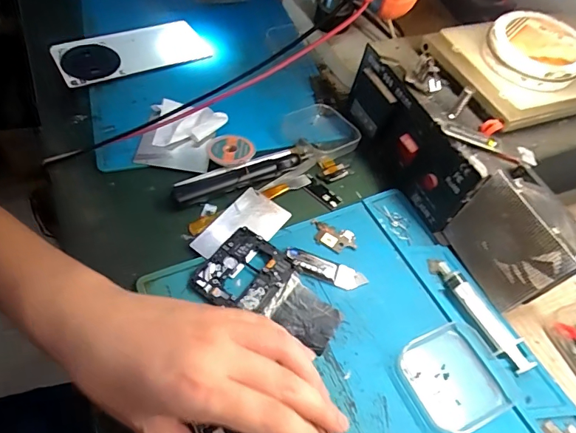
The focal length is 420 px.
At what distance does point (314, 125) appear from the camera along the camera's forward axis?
0.433m

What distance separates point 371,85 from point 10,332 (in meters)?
1.131

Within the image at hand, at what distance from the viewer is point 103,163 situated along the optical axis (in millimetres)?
363

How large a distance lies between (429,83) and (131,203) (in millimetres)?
266

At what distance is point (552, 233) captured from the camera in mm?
283

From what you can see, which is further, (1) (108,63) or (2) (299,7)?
(2) (299,7)

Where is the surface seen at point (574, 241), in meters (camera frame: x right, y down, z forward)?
(0.185, 0.016, 0.289)

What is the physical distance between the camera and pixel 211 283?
313mm

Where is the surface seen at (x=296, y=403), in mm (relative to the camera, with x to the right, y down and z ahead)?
(4, 106, 238)

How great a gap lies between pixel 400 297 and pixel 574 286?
0.516 ft

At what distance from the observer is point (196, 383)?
0.209 meters

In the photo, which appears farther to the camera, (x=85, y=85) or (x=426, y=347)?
(x=85, y=85)

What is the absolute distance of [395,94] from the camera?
1.194 ft

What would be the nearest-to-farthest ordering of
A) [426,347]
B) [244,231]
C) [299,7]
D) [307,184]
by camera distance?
[426,347] < [244,231] < [307,184] < [299,7]

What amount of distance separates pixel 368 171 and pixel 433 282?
124mm

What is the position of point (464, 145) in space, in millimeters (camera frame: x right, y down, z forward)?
(128, -52, 319)

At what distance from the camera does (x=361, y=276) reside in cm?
33.8

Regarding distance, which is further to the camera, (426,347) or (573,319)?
(573,319)

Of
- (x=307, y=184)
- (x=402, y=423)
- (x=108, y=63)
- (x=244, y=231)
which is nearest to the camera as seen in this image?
(x=402, y=423)

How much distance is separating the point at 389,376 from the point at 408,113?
0.206 m

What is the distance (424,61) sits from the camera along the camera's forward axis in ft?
1.118

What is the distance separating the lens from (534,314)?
350 mm

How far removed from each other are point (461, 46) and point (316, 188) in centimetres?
16.7
